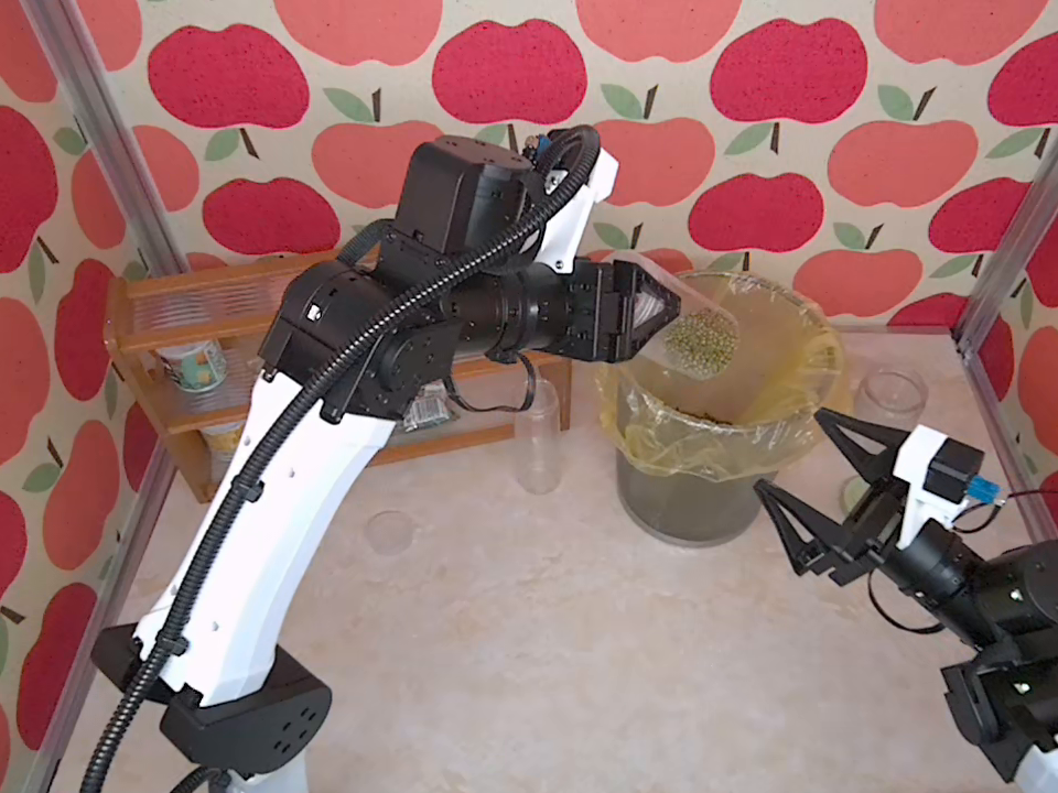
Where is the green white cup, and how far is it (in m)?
(198, 367), 0.928 m
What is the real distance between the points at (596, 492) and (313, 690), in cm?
59.7
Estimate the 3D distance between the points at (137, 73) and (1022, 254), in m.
1.180
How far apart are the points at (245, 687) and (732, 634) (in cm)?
62.4
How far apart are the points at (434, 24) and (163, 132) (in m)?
0.377
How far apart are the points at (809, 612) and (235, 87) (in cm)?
93.1
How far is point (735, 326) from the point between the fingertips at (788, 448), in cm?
10.7
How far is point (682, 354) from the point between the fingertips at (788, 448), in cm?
11.4
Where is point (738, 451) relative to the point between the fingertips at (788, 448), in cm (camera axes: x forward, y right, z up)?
14.0, -0.5, -0.9
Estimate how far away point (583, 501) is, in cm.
104.6
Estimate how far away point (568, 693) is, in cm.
88.6
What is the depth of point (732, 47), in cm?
95.7
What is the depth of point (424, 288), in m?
0.393
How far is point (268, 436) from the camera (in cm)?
40.9
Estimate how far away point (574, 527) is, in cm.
101.7
